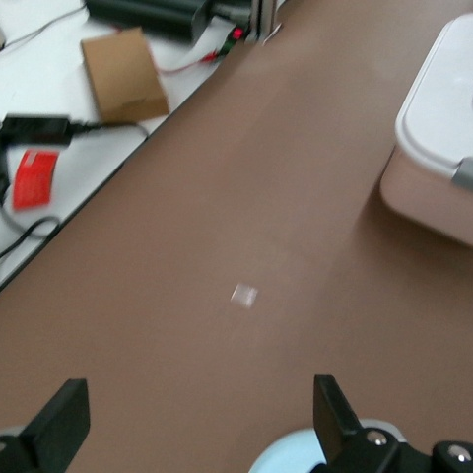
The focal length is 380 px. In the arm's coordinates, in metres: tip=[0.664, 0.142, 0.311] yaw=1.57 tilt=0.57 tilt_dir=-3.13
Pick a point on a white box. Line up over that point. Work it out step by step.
White box: pixel (462, 172)
Spot straight below the gripper: (223, 419)
Offset right in the image ≈ 0.276 m
Offset up in the image ≈ 0.241 m
Image right, in the arm's axes = (cos(yaw), sin(yaw)) = (cos(1.57), sin(1.57)) = (0.001, 1.000)
Image up, in the arm's axes = (-sin(yaw), cos(yaw)) = (-1.000, 0.001)
Move = offset right · image right + offset up · image up = 0.276 · (0.001, 1.000) + 0.241 · (-1.000, 0.001) = (-0.241, 0.276) m
Goal = tip + move = (0.664, 0.142) + (-0.241, 0.276) = (0.423, 0.418) m
Distance to move = √((-0.241)² + 0.276²) = 0.366 m
Already lined up (within 0.02 m)? 0.366 ≥ 0.02, so no
